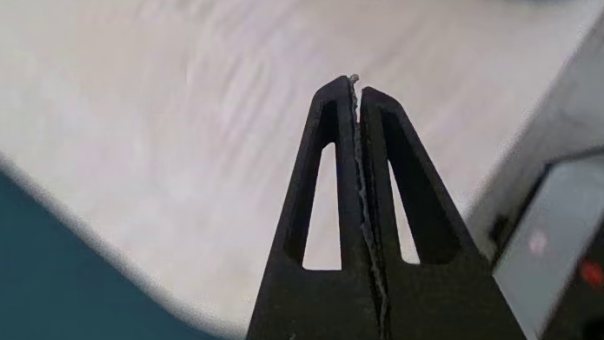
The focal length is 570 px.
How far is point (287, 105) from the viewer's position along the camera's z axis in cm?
43.4

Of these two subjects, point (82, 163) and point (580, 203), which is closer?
point (82, 163)

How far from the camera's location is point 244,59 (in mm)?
445

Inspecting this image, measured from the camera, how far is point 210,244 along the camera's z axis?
1.416 feet

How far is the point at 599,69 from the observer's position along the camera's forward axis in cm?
108.1

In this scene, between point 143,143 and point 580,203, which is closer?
point 143,143

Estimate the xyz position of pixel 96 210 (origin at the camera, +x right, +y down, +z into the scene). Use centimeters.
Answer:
(-16.3, 3.1, 44.8)

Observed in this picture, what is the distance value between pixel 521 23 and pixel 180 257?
307 mm

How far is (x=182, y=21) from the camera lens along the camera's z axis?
45.9cm

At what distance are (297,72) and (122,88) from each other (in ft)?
0.482

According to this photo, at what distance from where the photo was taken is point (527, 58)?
0.405 m

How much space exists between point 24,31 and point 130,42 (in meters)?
0.104

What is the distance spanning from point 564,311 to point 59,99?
75.2 cm

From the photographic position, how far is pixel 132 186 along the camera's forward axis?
0.448 meters

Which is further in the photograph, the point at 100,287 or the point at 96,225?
the point at 100,287

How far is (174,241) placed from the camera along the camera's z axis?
43.6 centimetres

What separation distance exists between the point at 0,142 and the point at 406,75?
34.0cm

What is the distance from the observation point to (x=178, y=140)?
447mm

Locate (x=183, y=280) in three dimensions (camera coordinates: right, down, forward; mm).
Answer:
(-89, 81, 430)

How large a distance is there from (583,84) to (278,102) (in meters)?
0.867

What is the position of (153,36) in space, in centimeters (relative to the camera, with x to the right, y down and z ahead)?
(-12.4, -11.1, 46.2)
